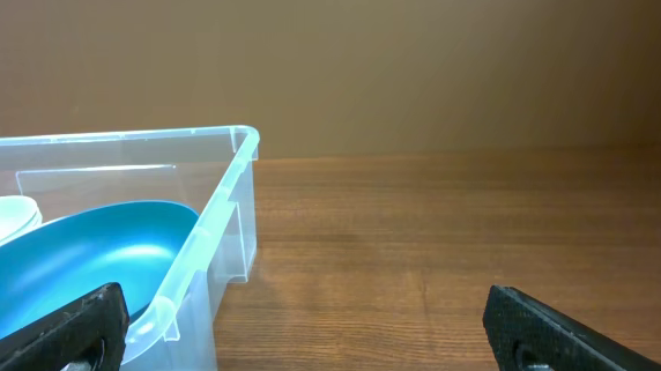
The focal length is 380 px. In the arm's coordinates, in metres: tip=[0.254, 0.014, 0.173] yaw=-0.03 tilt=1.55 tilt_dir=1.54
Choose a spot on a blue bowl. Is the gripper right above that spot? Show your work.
Blue bowl: at (114, 243)
Where the gripper would land: below the image
Gap right in the image ≈ -0.213 m
Gap up in the image ≈ 0.233 m
Image right, in the arm's axes = (cos(yaw), sin(yaw)) = (cos(-0.03), sin(-0.03)) = (1.000, -0.030)
Image up, in the arm's axes = (-sin(yaw), cos(yaw)) = (0.030, 1.000)
Move = gap right × image right + gap up × image up = -0.213 × (1.000, -0.030) + 0.233 × (0.030, 1.000) = (-0.206, 0.239) m
Target = tip + move = (0.254, 0.014) + (-0.206, 0.239) = (0.048, 0.253) m
Length of the move = √((-0.206)² + 0.239²) = 0.316 m
Lined up (within 0.02 m)? 0.316 ≥ 0.02, so no
